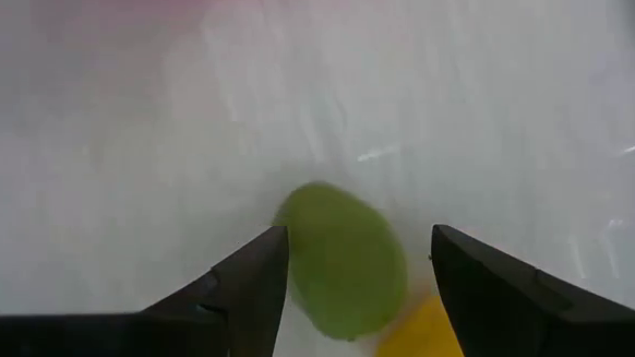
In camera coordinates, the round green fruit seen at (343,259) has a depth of 15cm.
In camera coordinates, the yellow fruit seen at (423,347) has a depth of 15cm.
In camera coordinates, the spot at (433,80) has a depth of 16cm.
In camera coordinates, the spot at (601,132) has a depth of 16cm.
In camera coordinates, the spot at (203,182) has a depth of 15cm.
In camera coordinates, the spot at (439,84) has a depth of 16cm.
